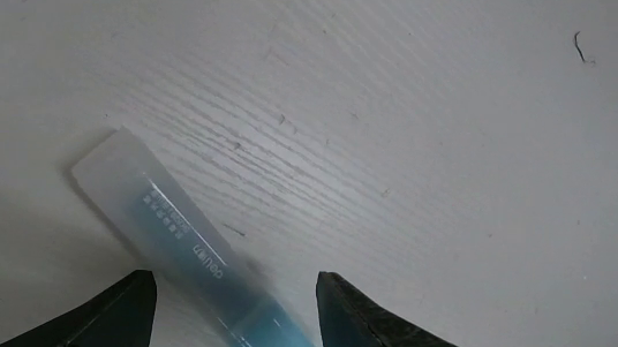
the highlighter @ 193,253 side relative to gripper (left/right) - Left.
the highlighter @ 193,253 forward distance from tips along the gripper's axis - 9 millimeters.
